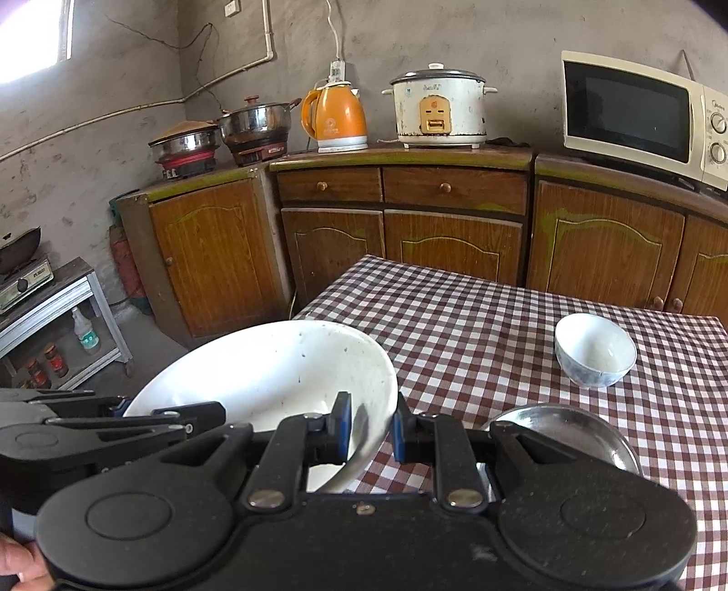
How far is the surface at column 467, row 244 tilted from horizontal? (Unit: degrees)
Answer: 87
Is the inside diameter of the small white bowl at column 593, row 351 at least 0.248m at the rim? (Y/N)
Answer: N
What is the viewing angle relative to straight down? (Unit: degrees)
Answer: 60
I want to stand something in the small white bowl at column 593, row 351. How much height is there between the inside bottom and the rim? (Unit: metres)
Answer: 0.052
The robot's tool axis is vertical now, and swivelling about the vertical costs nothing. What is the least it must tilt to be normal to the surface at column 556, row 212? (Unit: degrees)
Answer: 88
